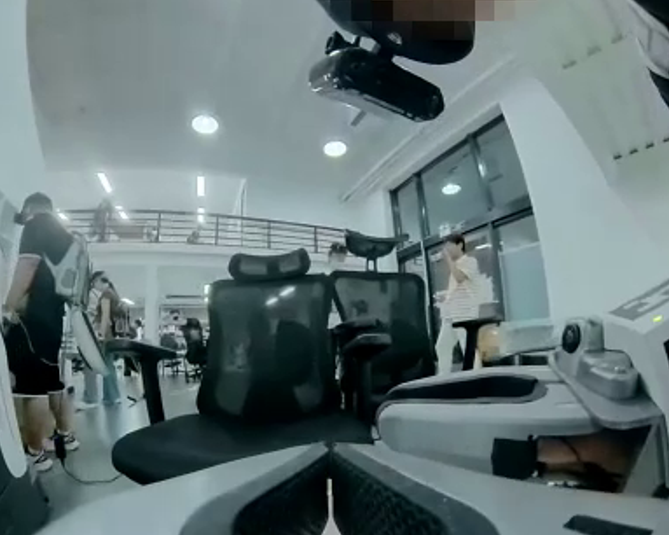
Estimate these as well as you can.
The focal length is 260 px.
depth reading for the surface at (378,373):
1.14 m.
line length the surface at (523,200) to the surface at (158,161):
7.58 m.
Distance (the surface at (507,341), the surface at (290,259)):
2.51 m.
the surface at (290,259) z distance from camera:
1.17 m.
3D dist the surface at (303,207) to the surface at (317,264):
1.84 m.
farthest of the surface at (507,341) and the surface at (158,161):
The surface at (158,161).
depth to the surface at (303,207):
7.14 m.
